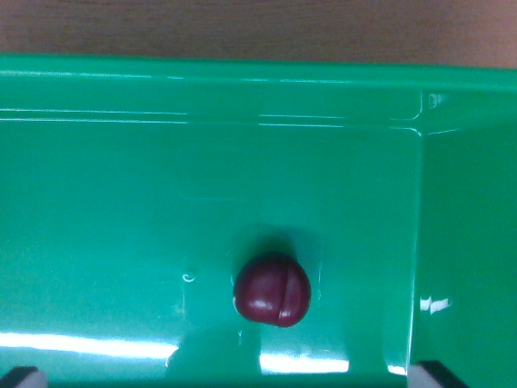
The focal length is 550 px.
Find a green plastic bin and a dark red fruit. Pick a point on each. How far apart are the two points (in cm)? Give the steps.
Green plastic bin: pixel (111, 188), depth: about 40.5 cm
Dark red fruit: pixel (273, 285), depth: about 37.9 cm
Offset in the image plane: about 13.3 cm
Depth offset = 40.5 - 37.9 = 2.6 cm
Distance = sqrt(offset in the image plane^2 + depth offset^2) = sqrt(13.3^2 + 2.6^2) = 13.6 cm
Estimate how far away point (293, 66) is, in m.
0.270
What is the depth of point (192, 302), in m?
0.418
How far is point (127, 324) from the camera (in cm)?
41.8
